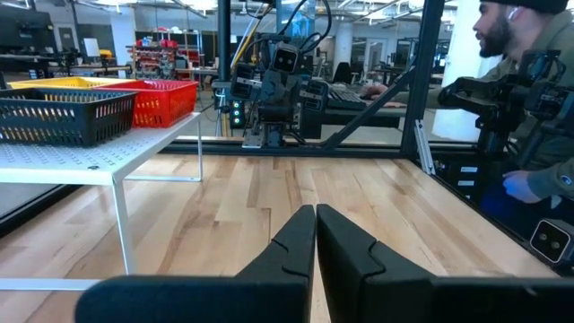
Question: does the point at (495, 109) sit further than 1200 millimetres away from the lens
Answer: no

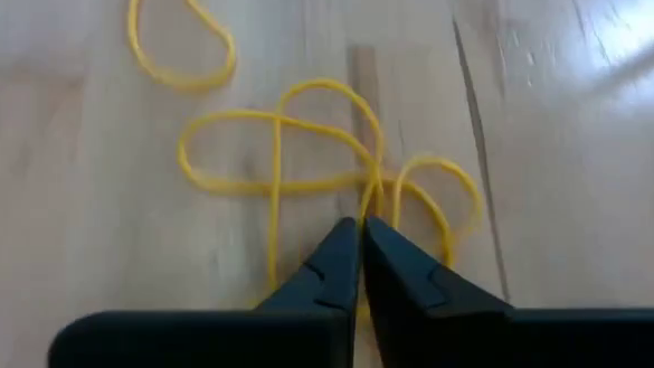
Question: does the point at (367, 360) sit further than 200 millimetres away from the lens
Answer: no

